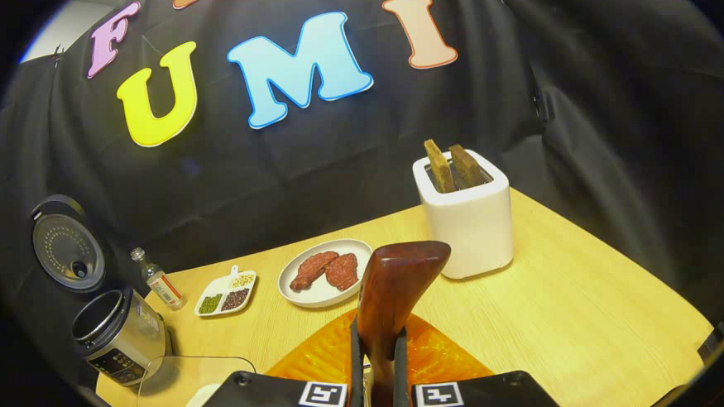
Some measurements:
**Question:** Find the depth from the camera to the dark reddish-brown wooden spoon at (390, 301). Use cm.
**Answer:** 9.3 centimetres

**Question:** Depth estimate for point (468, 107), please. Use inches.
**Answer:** 29.3 inches

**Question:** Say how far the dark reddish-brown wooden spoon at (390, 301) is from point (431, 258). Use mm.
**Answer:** 25 millimetres

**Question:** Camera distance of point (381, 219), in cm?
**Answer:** 65.9 centimetres

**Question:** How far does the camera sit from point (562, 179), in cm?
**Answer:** 63.0 centimetres

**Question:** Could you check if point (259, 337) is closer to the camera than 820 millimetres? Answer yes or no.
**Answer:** yes

